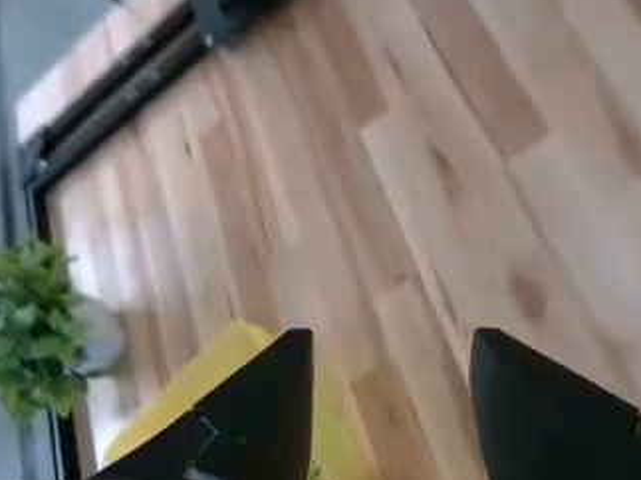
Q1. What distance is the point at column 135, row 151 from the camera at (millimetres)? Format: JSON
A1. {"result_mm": 732}

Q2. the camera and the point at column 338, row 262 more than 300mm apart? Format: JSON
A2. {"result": true}

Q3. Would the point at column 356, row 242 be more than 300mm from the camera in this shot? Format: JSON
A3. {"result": true}

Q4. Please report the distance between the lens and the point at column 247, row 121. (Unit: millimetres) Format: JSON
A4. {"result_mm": 638}

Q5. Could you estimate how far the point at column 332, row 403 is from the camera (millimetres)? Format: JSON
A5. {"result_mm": 498}

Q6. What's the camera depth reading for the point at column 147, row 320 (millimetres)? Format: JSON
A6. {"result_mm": 646}

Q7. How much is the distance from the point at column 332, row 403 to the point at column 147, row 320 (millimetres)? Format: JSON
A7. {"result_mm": 239}

